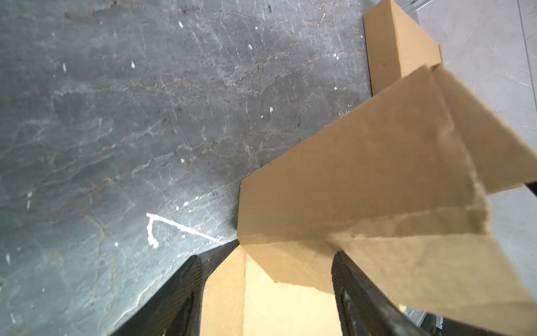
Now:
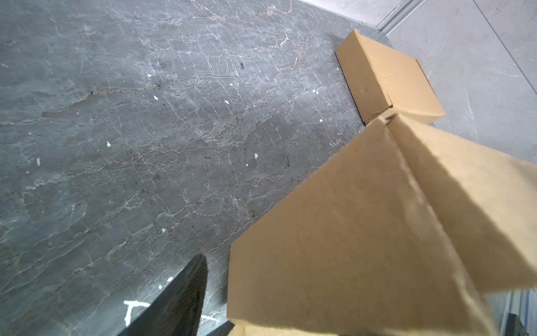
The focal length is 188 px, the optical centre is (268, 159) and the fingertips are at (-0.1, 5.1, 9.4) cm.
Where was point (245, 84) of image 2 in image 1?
[270, 31]
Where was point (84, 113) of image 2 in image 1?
[108, 24]
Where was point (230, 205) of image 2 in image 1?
[242, 151]
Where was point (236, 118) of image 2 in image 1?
[257, 67]
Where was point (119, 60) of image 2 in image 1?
out of view
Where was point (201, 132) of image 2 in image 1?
[222, 73]
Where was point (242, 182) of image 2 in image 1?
[256, 132]
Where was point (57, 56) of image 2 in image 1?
out of view
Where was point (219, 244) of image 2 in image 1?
[230, 182]
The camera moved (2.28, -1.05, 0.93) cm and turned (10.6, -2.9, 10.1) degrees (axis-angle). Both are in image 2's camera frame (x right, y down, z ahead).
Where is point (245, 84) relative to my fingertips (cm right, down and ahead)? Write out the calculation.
Same point in image 1: (270, 31)
Lens distortion: small, but non-square pixels can throw off triangulation
Depth ≈ 24.6 cm
Right of the camera ≈ -3.0 cm
Down from the camera ≈ -9.1 cm
Offset = (right, down, depth) - fingertips = (-3.0, -9.1, 24.6) - (-0.1, 5.1, 9.4) = (-2.9, -14.2, 15.2) cm
Between the fingers? no
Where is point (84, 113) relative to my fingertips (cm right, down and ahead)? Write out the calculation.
Same point in image 1: (108, 24)
Lens distortion: small
Corrected for the turn = (108, 24) rotated by (-10.6, 2.9, -10.1) degrees = (121, 99)
Parallax in x = 121 - 84 = 37 px
Pixels from centre = 121 - 268 = -147 px
Depth = (focal length · move right - pixels from centre · move ahead) / parallax = (188 · 2.28 - (-147) · 0.93) / 37 = (428.64 - (-136.71)) / 37 = 565.35 / 37 = 15.3 cm
Right of the camera ≈ -15.0 cm
Down from the camera ≈ -3.4 cm
Offset = (right, down, depth) - fingertips = (-15.0, -3.4, 15.3) - (-0.1, 5.1, 9.4) = (-14.9, -8.5, 5.9) cm
Between the fingers? no
